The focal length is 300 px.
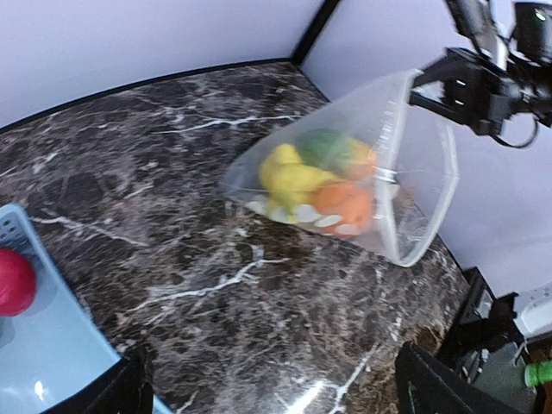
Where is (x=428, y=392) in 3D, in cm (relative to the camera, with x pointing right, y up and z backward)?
(4.8, -5.5, -6.7)

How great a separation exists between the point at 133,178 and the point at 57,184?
11.2 cm

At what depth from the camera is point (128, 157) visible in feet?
1.298

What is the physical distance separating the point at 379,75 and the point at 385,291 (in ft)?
1.603

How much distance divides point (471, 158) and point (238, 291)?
553 mm

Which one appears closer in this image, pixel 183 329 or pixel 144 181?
pixel 183 329

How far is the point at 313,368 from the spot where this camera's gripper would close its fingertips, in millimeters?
310

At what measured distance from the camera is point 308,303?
39.7 centimetres

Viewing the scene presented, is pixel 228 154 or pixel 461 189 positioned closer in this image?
pixel 228 154

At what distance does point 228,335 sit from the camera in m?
0.335

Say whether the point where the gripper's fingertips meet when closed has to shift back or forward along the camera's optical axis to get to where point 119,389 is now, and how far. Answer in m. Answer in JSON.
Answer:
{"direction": "back", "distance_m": 0.025}

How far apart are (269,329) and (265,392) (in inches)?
3.26

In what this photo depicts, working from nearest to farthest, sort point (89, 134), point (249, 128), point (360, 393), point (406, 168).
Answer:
1. point (360, 393)
2. point (89, 134)
3. point (249, 128)
4. point (406, 168)

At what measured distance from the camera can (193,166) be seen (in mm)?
433

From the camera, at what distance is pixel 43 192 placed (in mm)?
319

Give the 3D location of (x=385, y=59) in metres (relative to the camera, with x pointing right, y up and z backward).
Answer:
(0.270, 0.343, -0.591)

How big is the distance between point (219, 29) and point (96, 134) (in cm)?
31.6

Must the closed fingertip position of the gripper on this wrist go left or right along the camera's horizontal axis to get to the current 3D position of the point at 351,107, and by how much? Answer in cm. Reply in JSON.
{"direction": "right", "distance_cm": 7.9}

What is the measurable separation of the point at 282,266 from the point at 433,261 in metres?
0.351

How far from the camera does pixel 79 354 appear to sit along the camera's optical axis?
252 mm

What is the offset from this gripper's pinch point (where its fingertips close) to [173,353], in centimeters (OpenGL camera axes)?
(-11.1, -11.2, -20.8)

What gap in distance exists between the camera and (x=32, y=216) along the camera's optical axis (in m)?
0.298

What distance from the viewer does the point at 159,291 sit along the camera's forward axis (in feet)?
1.083

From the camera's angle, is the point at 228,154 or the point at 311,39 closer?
the point at 228,154

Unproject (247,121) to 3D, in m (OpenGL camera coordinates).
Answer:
(-0.038, 0.158, -0.524)

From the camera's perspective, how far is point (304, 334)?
0.372m

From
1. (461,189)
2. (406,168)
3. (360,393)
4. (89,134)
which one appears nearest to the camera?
(360,393)
